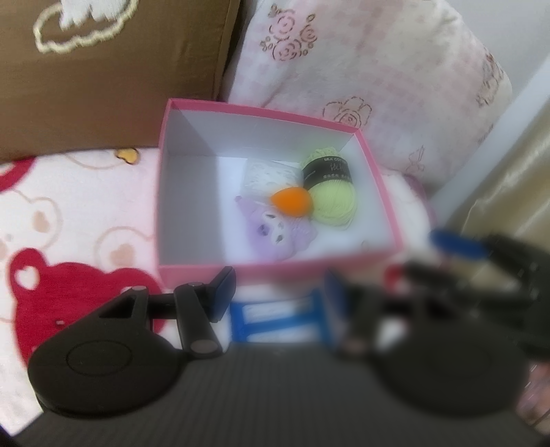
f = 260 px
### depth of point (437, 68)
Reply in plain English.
The camera's distance to point (437, 68) comes out to 33 cm.

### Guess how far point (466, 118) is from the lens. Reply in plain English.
Seen from the camera, point (466, 118) lies at a depth of 42 cm.

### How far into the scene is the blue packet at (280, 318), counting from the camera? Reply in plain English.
The depth of the blue packet at (280, 318) is 30 cm.

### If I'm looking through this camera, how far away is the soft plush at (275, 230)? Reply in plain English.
The soft plush at (275, 230) appears at a camera distance of 33 cm.

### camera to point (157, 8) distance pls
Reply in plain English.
The distance between the lens and point (157, 8) is 20 cm.

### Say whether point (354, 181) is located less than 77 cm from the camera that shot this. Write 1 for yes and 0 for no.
1

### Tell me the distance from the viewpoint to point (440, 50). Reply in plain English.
In camera coordinates, point (440, 50) has a depth of 30 cm.

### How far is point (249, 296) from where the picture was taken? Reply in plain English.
In this image, the depth of point (249, 296) is roughly 32 cm.

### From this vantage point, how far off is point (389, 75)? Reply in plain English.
Looking through the camera, point (389, 75) is about 34 cm away.

